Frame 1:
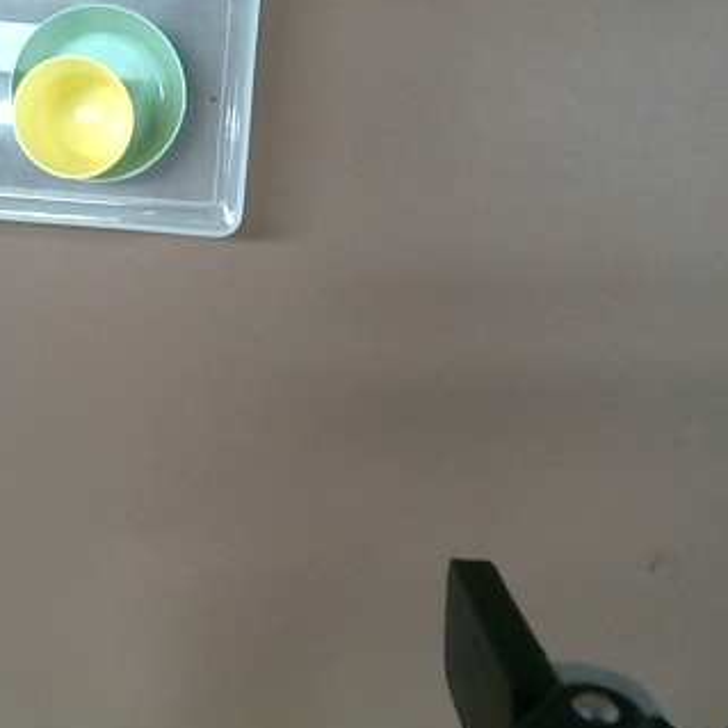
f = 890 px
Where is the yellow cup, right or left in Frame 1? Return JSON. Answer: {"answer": "left"}
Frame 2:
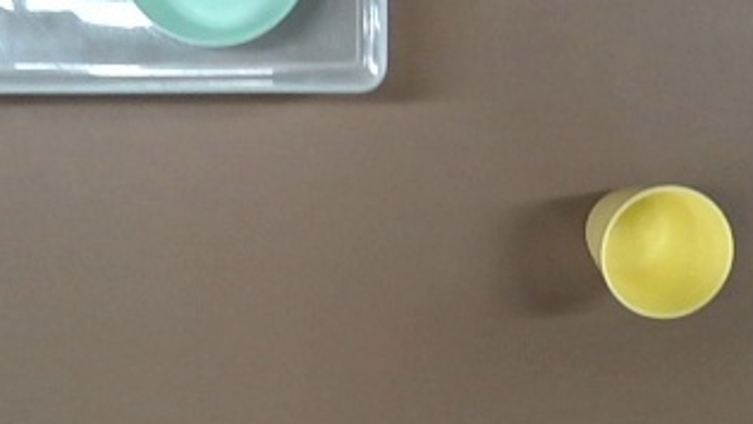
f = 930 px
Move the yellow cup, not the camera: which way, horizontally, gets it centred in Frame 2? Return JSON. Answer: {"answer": "left"}
